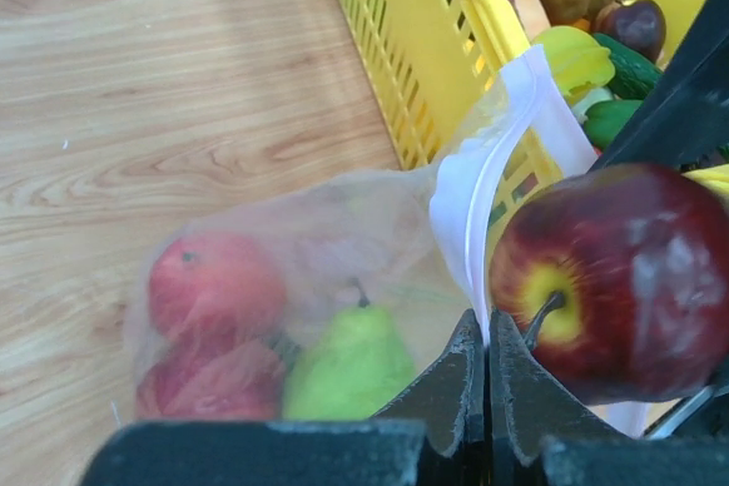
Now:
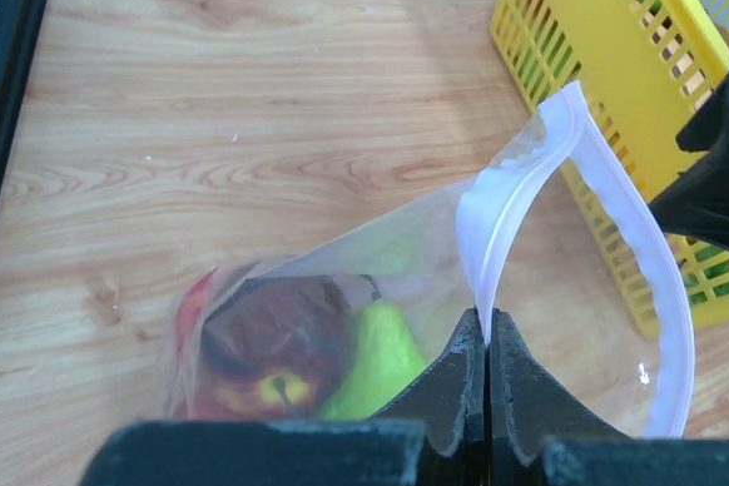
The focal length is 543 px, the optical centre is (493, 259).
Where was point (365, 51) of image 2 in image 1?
[207, 20]
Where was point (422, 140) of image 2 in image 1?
[292, 112]
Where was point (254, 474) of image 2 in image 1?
on the gripper
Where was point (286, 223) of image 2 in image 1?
[148, 232]
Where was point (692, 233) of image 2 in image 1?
hidden
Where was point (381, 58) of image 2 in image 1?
[228, 24]
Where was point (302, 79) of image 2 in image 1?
[137, 63]
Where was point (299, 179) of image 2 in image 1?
[155, 180]
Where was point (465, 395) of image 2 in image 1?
on the gripper
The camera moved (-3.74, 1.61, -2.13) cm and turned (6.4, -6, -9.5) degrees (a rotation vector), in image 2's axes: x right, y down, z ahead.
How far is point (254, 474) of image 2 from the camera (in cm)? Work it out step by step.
In image 1: it moves with the camera, so can't triangulate
Depth by eye ≈ 3.2 cm
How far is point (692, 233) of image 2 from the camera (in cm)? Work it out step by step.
In image 1: hidden, so can't triangulate
Depth by eye ≈ 28.3 cm
